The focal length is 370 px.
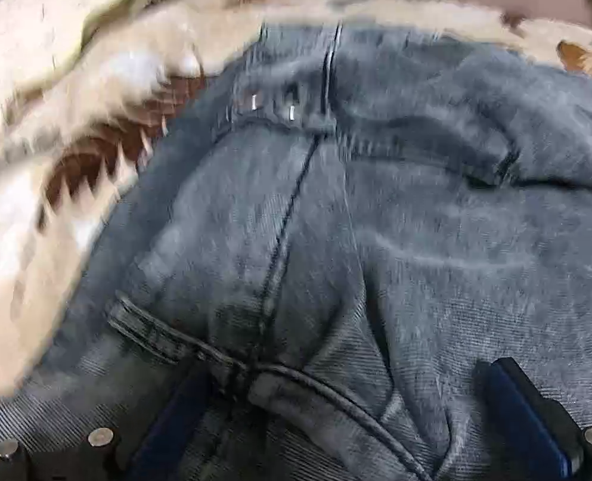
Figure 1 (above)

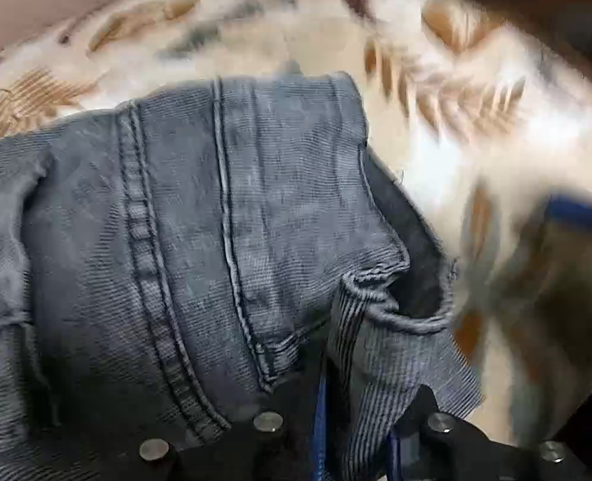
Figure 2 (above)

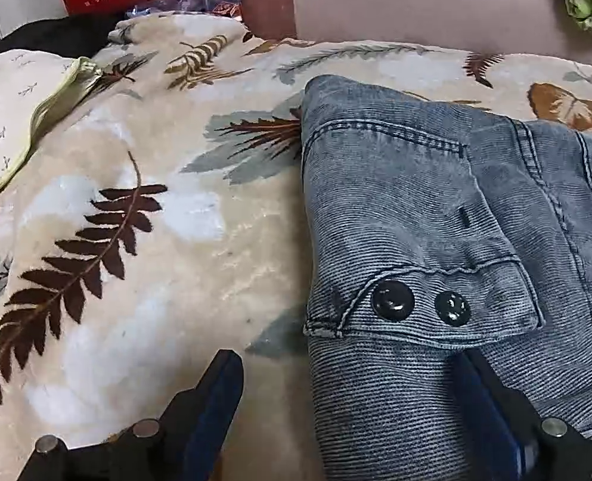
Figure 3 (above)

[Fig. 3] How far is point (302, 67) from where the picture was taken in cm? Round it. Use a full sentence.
The picture puts point (302, 67) at a depth of 38 centimetres.
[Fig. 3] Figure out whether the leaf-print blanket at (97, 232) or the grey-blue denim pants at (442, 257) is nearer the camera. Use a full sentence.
Looking at the grey-blue denim pants at (442, 257) and the leaf-print blanket at (97, 232), what sits nearer the lens is the grey-blue denim pants.
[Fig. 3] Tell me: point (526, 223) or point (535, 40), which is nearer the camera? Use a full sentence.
Looking at point (526, 223) and point (535, 40), the camera sits closer to point (526, 223).
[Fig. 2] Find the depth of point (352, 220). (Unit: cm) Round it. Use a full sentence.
Seen from the camera, point (352, 220) lies at a depth of 14 centimetres.
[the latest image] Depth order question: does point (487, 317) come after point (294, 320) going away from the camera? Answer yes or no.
No
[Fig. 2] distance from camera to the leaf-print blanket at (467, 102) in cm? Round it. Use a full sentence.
Looking through the camera, the leaf-print blanket at (467, 102) is about 25 centimetres away.
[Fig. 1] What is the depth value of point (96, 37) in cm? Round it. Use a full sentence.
Measured from the camera, point (96, 37) is 35 centimetres away.
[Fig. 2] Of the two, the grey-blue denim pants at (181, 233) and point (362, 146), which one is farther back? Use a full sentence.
From the camera's viewpoint, the farther of the grey-blue denim pants at (181, 233) and point (362, 146) is point (362, 146).
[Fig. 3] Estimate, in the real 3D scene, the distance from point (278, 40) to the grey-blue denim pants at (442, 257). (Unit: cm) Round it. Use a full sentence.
The distance of point (278, 40) from the grey-blue denim pants at (442, 257) is about 47 centimetres.
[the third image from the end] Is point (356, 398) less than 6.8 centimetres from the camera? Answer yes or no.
No
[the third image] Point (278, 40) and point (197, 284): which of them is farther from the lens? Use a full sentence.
Ranking point (278, 40) and point (197, 284) by depth, the farther comes out as point (278, 40).
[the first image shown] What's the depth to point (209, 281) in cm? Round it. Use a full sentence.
The camera sees point (209, 281) at a depth of 13 centimetres.
